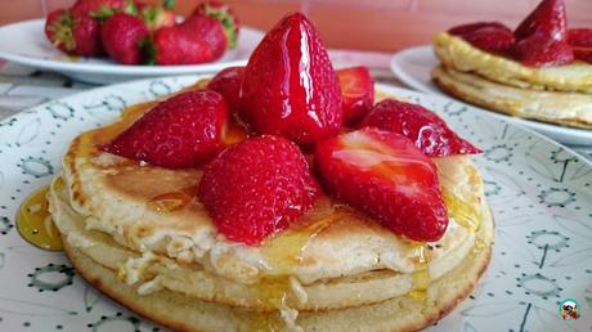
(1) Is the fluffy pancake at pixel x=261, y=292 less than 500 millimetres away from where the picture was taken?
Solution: Yes.
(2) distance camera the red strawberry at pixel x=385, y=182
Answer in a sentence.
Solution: I'd estimate 271 millimetres.
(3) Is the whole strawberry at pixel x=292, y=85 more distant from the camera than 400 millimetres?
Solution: No.
